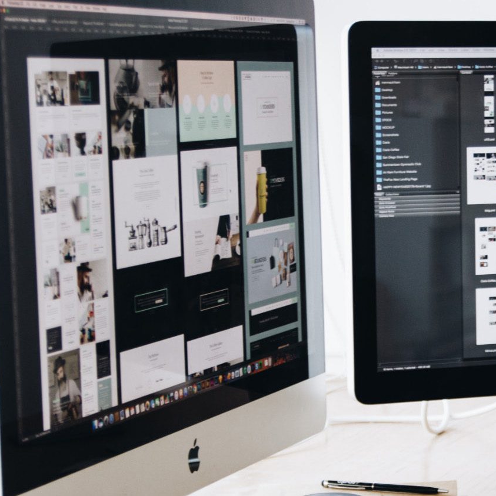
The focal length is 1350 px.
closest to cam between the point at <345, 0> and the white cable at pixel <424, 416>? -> white cable at pixel <424, 416>
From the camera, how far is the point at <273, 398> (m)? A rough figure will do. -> 1.2
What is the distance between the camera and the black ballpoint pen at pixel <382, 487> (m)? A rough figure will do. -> 1.3
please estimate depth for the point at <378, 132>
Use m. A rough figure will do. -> 1.2
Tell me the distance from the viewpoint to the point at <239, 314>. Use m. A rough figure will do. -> 1.2
